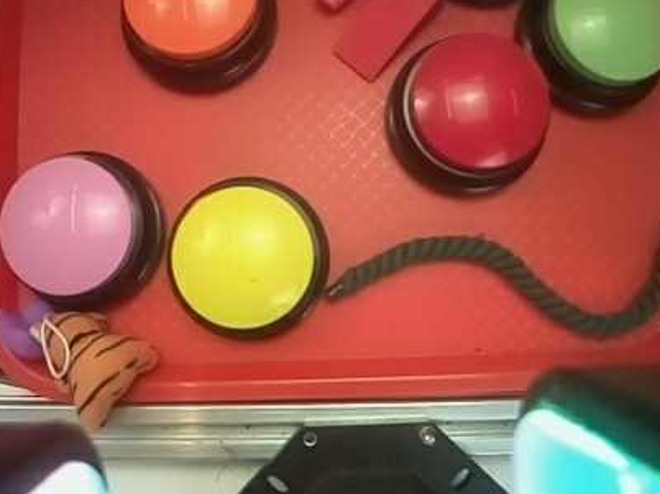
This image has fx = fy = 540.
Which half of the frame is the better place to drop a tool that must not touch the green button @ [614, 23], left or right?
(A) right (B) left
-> B
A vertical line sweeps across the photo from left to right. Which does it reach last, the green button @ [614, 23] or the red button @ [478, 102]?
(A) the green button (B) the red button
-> A
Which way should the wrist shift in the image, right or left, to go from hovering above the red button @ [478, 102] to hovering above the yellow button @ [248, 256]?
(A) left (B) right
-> A
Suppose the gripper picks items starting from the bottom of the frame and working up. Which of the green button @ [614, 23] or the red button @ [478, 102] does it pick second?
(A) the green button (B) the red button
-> A
